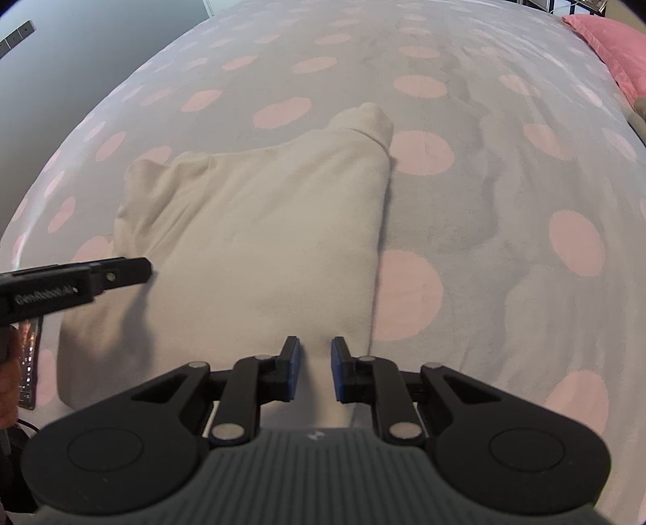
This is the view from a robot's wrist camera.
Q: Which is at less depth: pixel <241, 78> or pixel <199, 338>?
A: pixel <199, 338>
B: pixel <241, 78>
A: A
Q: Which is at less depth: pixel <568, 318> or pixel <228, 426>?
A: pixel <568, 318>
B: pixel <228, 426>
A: B
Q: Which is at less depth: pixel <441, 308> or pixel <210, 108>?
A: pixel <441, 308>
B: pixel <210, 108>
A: A
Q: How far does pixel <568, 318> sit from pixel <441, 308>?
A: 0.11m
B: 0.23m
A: A
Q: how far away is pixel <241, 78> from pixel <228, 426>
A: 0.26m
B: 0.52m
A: B
